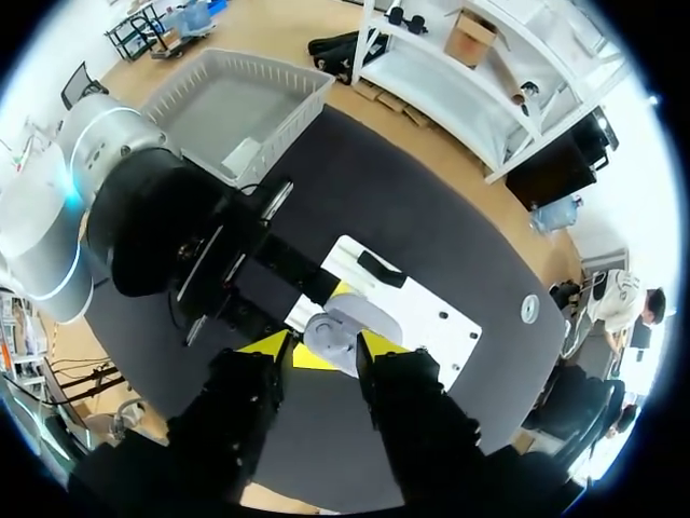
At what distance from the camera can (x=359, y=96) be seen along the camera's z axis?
48.94 inches

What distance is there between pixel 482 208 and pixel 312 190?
1.301 metres

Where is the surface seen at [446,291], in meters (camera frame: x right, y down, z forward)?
(0.186, 0.065, 0.332)

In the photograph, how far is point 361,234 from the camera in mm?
335

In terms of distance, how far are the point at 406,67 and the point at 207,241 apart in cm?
178.3

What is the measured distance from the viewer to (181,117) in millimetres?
344

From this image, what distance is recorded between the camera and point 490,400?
306mm

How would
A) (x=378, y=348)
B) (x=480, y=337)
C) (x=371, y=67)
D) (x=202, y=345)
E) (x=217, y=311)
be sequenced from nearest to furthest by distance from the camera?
1. (x=378, y=348)
2. (x=217, y=311)
3. (x=202, y=345)
4. (x=480, y=337)
5. (x=371, y=67)

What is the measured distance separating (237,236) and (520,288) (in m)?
0.502

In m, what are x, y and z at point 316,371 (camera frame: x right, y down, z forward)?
(-0.022, 0.173, 0.297)

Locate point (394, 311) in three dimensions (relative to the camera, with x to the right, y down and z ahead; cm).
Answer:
(9.0, 8.5, 31.3)

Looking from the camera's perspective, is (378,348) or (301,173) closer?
(378,348)

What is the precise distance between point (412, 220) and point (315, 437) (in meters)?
0.389

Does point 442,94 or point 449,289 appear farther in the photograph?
point 442,94

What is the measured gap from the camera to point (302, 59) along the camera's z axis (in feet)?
4.203

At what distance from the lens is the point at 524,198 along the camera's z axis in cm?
117.4

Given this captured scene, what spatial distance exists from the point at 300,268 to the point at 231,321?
56mm

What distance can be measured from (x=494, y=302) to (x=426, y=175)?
26.7 centimetres

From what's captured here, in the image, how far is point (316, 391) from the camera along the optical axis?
29.3 cm

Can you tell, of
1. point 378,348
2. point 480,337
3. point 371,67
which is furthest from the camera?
point 371,67

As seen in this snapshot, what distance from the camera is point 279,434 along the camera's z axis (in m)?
0.274

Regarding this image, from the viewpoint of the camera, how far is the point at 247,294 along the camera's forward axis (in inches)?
12.07

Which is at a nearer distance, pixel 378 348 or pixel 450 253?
pixel 378 348
